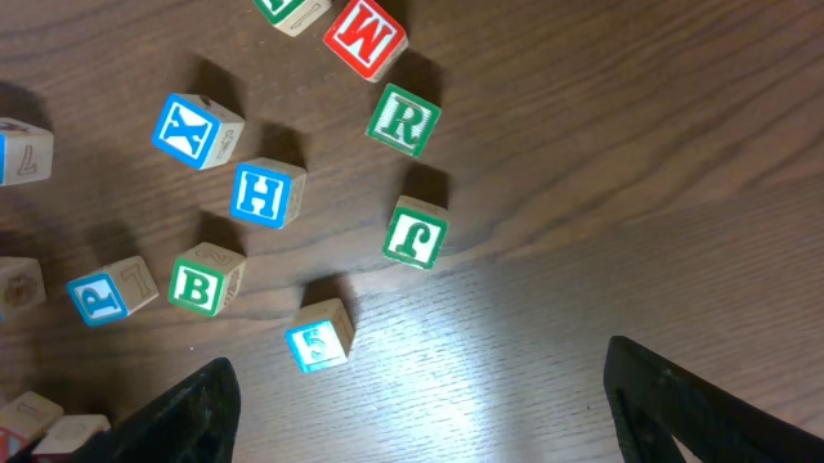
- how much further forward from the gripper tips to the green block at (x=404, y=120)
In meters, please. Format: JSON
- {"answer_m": 0.143}
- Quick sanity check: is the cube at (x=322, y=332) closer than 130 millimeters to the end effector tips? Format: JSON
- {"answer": false}
